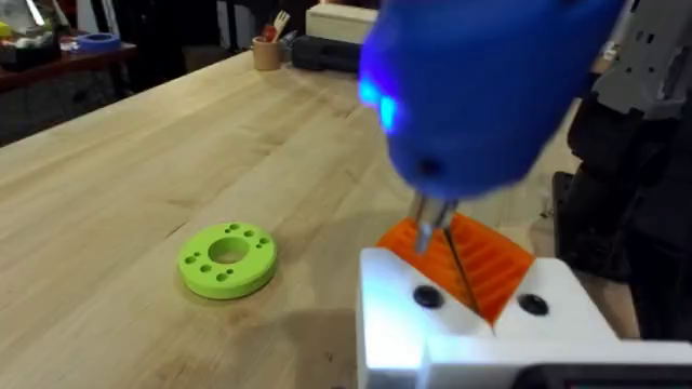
What distance separates the point near (475,97) from the camera?

8.3 centimeters

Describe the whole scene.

A light wooden table fills much of the view, with a bright green disc with holes lying on it. On the right are a white gripper with a ridged orange part and a blurry blue object hanging above it. At the far end of the table there is a small tan cup holding some utensils, beside a dark object and a pale box, with a cluttered dark area behind.

How much distance lies between the point near (475,97) and pixel (660,351), point to point?

6.4 centimeters

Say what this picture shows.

A wooden tabletop with a lime green ring-shaped disc on it, next to a white and orange gripper and a blurry blue object close to the camera.

quick check: pixel (285,158) or pixel (440,61) closer to cam?

pixel (440,61)

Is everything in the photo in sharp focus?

No, the blue object close to the camera is quite blurry.

